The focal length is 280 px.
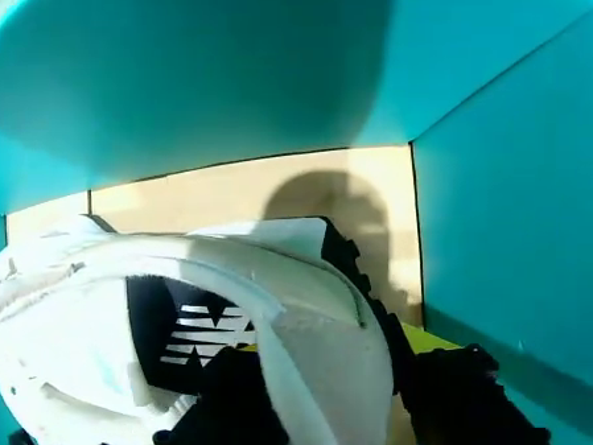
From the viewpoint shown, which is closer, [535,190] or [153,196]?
[535,190]

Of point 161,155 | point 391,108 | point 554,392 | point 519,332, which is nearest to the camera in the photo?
point 554,392

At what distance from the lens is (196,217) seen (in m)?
0.152

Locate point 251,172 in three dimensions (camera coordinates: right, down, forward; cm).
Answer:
(-2.5, -2.7, 15.1)

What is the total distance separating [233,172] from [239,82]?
0.266 ft

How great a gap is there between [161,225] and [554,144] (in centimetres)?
18.1

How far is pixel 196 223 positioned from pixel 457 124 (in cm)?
14.0

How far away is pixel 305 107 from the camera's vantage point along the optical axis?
9.4 cm

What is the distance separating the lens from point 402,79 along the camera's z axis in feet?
0.248

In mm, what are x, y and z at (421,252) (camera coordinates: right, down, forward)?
(72, 18, 150)

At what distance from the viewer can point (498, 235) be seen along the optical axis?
0.263 feet

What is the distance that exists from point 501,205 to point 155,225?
17.2cm

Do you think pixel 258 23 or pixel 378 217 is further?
pixel 378 217

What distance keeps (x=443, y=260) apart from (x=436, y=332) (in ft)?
0.148

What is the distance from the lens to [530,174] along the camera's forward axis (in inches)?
2.39

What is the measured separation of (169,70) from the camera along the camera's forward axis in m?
0.060

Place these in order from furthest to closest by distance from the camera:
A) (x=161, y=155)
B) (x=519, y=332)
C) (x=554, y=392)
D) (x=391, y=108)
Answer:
(x=161, y=155) → (x=391, y=108) → (x=519, y=332) → (x=554, y=392)

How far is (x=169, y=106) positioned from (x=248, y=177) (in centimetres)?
7.5

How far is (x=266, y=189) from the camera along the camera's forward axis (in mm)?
151

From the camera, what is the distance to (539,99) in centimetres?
5.0

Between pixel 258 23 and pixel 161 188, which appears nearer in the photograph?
pixel 258 23

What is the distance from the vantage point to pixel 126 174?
0.138 m

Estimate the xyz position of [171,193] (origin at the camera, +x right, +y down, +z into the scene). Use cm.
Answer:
(-7.4, -1.7, 15.2)
